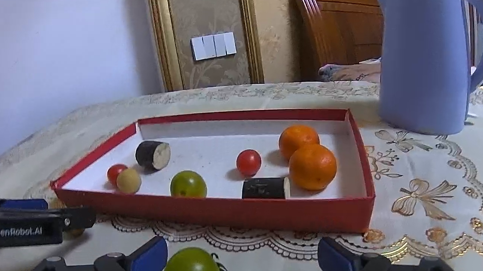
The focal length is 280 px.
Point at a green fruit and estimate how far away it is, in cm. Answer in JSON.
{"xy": [186, 184], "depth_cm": 23.5}
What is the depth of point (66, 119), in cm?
73.0
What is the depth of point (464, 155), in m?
0.26
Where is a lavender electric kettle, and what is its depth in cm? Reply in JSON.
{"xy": [428, 82], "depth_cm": 30.0}
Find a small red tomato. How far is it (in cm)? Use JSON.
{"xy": [249, 160], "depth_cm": 27.5}
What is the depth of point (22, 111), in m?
0.80
